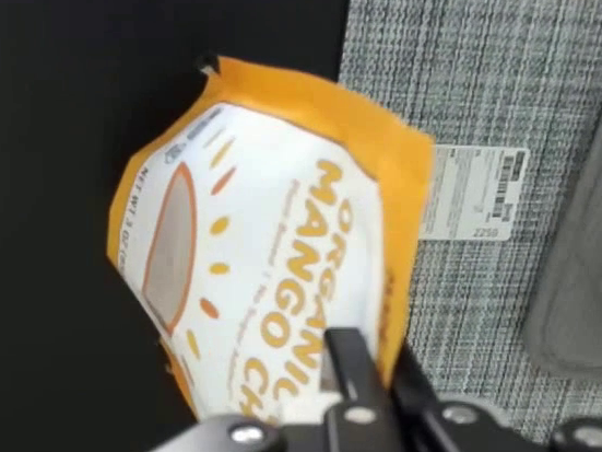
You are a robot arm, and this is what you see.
viewer distance to the point at column 402, row 96: 357 mm.
spatial distance the point at column 402, row 96 to the point at column 220, row 36: 83 mm.
which farther the point at column 398, row 431 or the point at column 220, row 36: The point at column 220, row 36.
